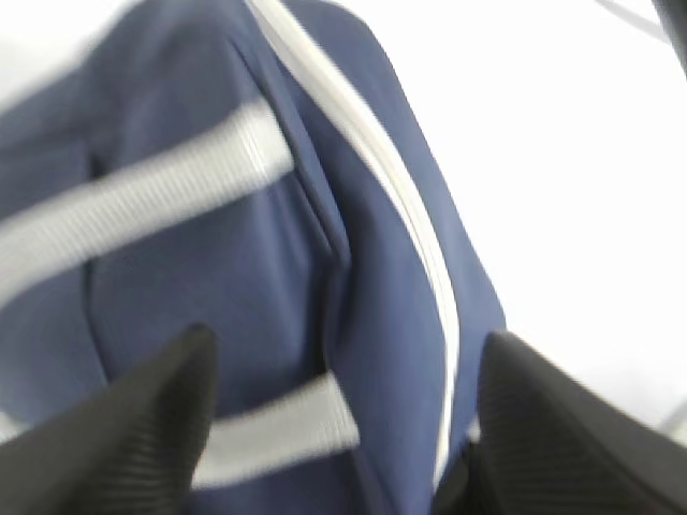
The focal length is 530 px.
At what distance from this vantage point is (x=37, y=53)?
0.298 metres

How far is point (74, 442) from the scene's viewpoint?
7.3cm

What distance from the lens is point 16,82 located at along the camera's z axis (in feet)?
0.939

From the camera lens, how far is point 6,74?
0.283m

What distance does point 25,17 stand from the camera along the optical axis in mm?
298

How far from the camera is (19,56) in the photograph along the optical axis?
0.290 metres
